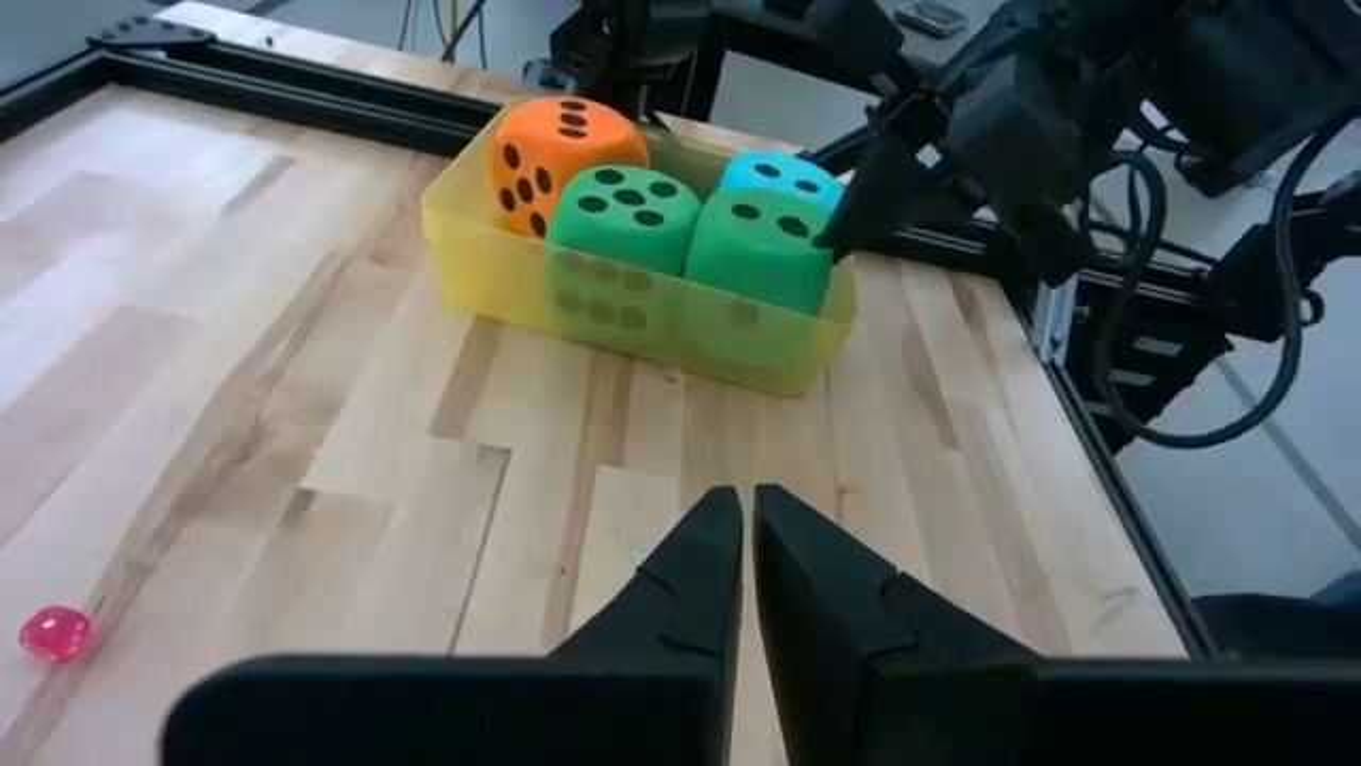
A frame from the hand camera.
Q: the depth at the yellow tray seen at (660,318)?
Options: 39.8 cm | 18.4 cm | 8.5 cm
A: 39.8 cm
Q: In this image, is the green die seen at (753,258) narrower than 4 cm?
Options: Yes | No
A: No
